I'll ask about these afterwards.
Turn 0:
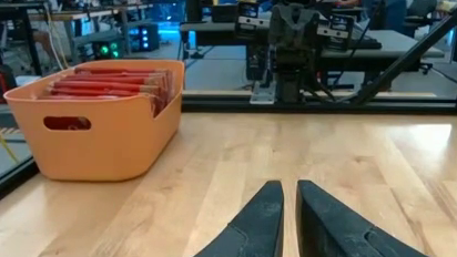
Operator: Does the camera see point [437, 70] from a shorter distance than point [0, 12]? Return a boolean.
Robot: False
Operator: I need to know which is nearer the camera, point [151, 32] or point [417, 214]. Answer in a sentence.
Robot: Depth-wise, of point [151, 32] and point [417, 214], the nearer is point [417, 214].
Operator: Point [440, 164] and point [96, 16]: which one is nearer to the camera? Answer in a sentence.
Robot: Comparing point [440, 164] and point [96, 16], the smaller distance from the camera belongs to point [440, 164].
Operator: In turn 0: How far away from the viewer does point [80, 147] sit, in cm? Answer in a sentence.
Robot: From where the picture was taken, point [80, 147] is about 47cm away.
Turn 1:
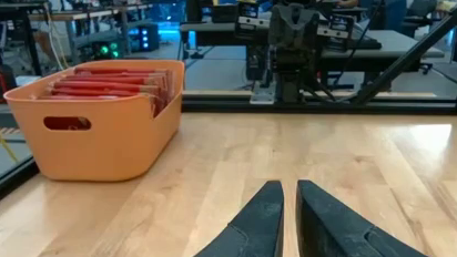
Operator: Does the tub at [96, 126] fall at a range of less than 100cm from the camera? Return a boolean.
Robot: True
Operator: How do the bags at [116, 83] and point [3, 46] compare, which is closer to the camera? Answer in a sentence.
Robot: When the bags at [116, 83] and point [3, 46] are compared by distance to the camera, the closer is the bags at [116, 83].
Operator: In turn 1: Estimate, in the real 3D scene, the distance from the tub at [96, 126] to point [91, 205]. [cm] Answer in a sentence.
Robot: The distance separating the tub at [96, 126] and point [91, 205] is roughly 9cm.
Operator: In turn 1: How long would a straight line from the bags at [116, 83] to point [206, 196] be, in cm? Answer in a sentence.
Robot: The Euclidean distance from the bags at [116, 83] to point [206, 196] measures 22cm.
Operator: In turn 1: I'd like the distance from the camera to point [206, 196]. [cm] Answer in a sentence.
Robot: Point [206, 196] sits 45cm from the camera.
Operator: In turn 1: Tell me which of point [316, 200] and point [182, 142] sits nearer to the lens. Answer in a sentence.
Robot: For point [316, 200] versus point [182, 142], closer to the camera is point [316, 200].
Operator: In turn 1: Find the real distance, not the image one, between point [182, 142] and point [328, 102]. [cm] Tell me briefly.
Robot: Straight-line distance, point [182, 142] to point [328, 102]: 32cm.
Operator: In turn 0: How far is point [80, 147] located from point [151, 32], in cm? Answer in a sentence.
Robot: As the crow flies, point [80, 147] to point [151, 32] is 525cm.
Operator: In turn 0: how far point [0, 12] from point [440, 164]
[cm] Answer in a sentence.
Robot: Point [0, 12] and point [440, 164] sit about 446cm from each other.
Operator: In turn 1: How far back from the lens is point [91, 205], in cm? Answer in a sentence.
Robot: Relative to the camera, point [91, 205] sits at a depth of 44cm.
